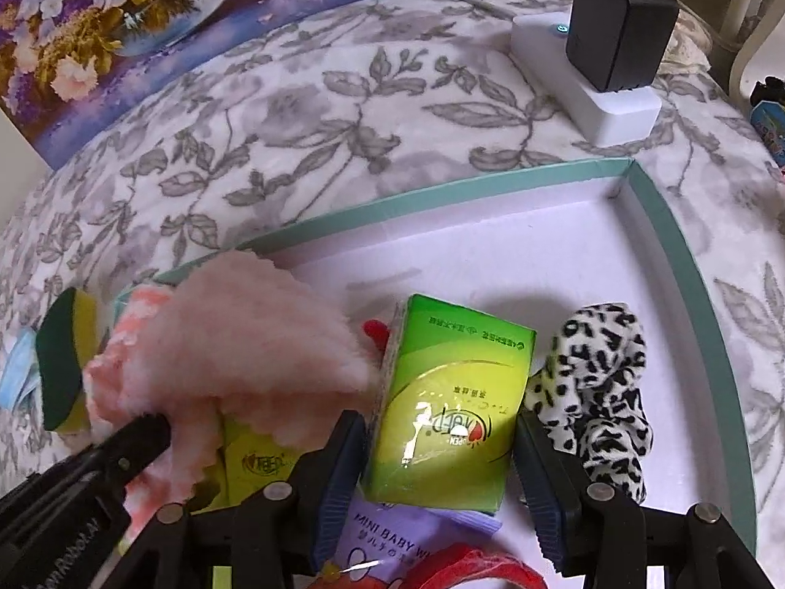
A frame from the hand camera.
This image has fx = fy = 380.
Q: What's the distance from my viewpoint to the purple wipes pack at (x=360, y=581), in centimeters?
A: 11.1 centimeters
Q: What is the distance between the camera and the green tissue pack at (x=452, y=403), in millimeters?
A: 108 millimeters
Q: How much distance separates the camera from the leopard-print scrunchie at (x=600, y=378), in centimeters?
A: 11.9 centimeters
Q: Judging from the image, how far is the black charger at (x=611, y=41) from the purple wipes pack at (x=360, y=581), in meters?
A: 0.258 meters
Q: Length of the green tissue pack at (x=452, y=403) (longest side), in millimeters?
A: 62 millimeters
